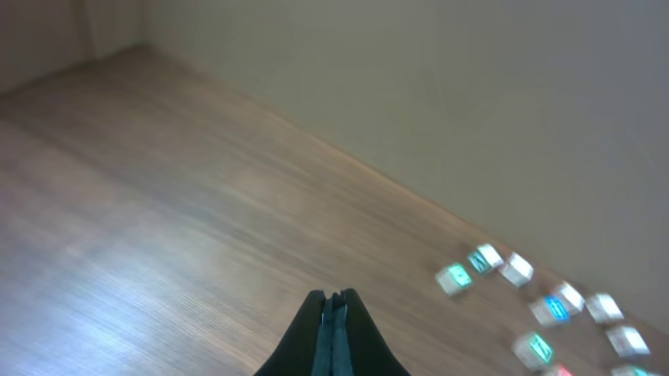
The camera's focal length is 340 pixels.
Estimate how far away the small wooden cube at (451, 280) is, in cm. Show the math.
True size ~ 4.2 cm
Edge pixels: (441, 287), (466, 271)
Size in pixels = sqrt((466 - 441)**2 + (287 - 271)**2) = 30 px
Distance = focal length * true size / size in pixels = 340 * 4.2 / 30 = 47.6 cm
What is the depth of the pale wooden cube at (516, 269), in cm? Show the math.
True size ~ 4.3 cm
Edge pixels: (507, 262), (529, 280)
Size in pixels = sqrt((529 - 507)**2 + (280 - 262)**2) = 28 px
Distance = focal length * true size / size in pixels = 340 * 4.3 / 28 = 52.2 cm
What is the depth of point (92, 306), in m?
0.339
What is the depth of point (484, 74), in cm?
44.4
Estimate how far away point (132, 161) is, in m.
0.461
